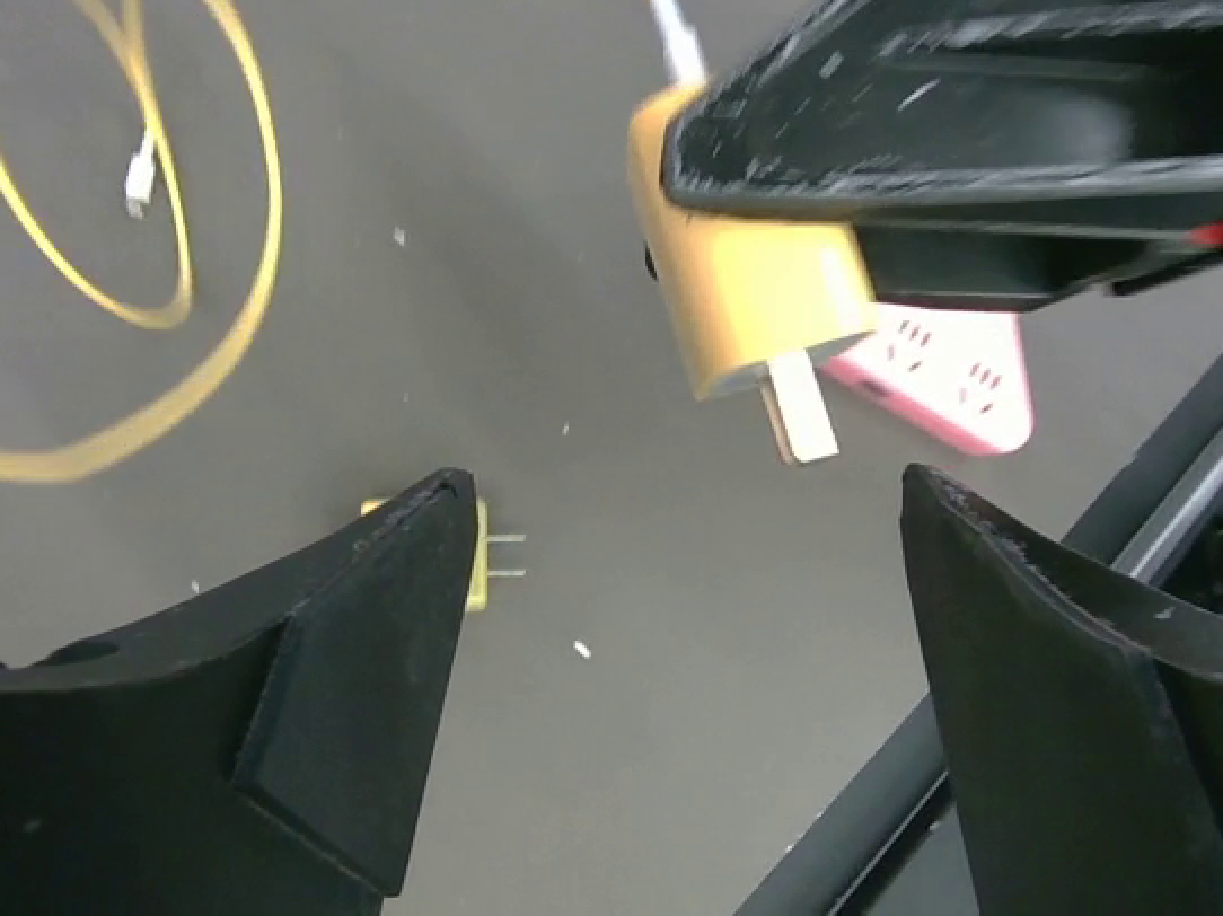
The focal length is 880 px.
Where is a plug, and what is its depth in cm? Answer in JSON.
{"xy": [770, 296], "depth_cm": 12.2}
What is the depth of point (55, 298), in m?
0.319
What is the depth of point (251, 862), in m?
0.076
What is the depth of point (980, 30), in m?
0.120
